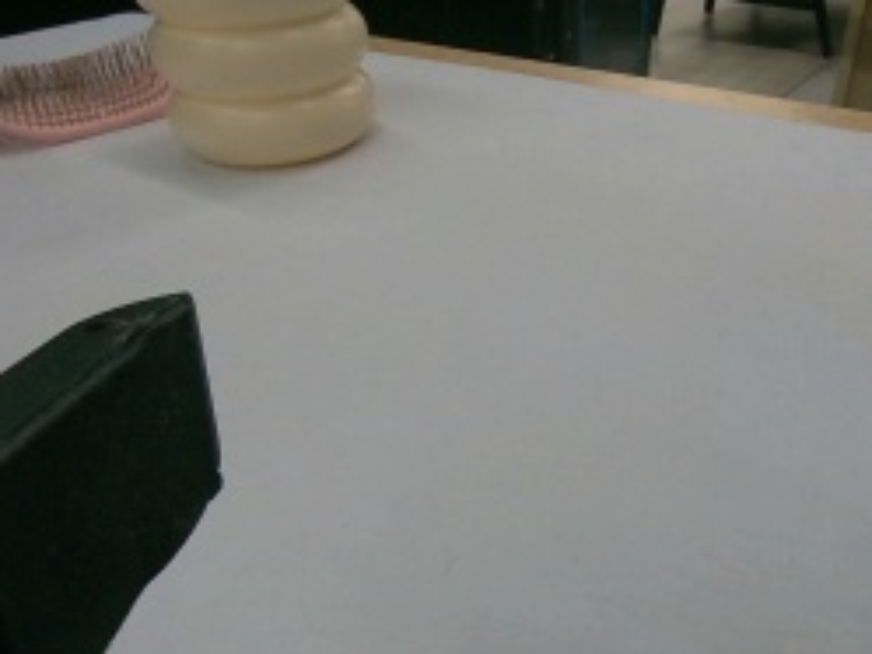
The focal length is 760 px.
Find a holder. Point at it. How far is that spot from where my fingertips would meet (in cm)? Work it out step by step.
Where the fingertips would meet: pixel (595, 375), depth ≈ 11.2 cm
Holder: pixel (250, 43), depth ≈ 33.6 cm
Ahead = object depth − fingertip depth = 33.6 − 11.2 = 22.4 cm
Right of the fingertips ≈ -13.5 cm
Down from the fingertips ≈ -13.4 cm
Total distance = √(ahead² + right² + down²) = √(22.4² + (-13.5)² + (-13.4)²) = 29.4 cm
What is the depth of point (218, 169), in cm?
37.2
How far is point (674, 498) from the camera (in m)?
0.187
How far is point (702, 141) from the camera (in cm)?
39.3
